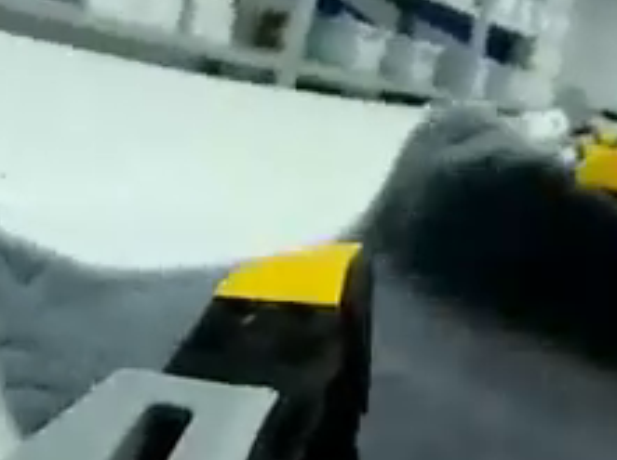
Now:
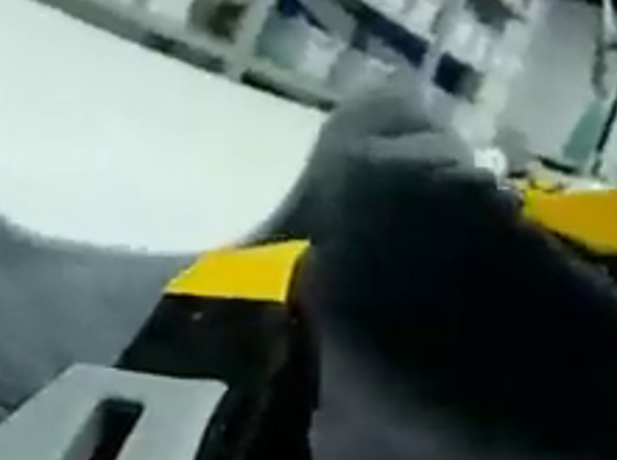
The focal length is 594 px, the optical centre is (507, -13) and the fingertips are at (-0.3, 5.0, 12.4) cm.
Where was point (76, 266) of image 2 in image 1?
[136, 293]
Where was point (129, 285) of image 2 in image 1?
[187, 303]
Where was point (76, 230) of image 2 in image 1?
[136, 258]
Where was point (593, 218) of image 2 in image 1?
out of view
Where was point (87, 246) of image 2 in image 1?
[147, 272]
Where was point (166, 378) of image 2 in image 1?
[216, 384]
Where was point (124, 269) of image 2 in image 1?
[183, 288]
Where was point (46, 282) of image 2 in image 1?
[109, 313]
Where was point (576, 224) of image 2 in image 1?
out of view
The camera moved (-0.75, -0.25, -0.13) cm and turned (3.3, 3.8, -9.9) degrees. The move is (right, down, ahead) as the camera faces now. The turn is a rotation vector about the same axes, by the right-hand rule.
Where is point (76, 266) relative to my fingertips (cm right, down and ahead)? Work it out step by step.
In image 1: (136, 293)
Lens distortion: too large to triangulate
Depth ≈ 18.9 cm
Right of the camera ≈ -19.1 cm
Down from the camera ≈ 12.3 cm
From the fingertips = (right, down, depth) − fingertips = (-19.1, 12.3, 18.9) − (-0.3, 5.0, 12.4) = (-18.8, 7.3, 6.5) cm
Would closing now pinch that exact spot? no
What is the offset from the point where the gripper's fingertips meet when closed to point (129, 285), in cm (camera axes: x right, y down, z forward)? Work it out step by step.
In image 1: (187, 303)
Lens distortion: too large to triangulate
Depth ≈ 20.2 cm
Right of the camera ≈ -17.0 cm
Down from the camera ≈ 13.4 cm
From the fingertips = (right, down, depth) − fingertips = (-17.0, 13.4, 20.2) − (-0.3, 5.0, 12.4) = (-16.7, 8.4, 7.8) cm
Would closing now pinch that exact spot? no
